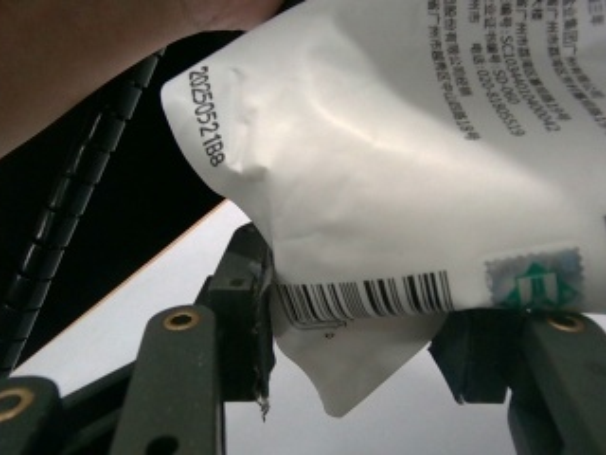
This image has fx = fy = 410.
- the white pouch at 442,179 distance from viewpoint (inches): 2.7
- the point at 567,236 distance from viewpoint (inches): 2.6
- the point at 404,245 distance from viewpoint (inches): 2.8
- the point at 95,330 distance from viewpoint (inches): 14.3
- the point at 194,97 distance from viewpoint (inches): 3.2
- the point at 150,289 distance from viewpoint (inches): 15.3
